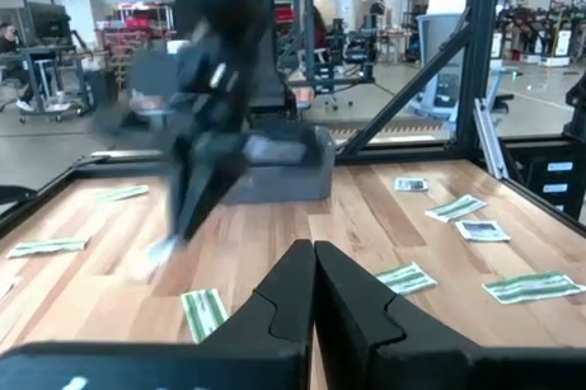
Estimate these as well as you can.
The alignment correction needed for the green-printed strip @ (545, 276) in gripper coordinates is 25.8 cm right and 16.7 cm down.
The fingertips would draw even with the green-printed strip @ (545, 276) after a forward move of 26.6 cm.
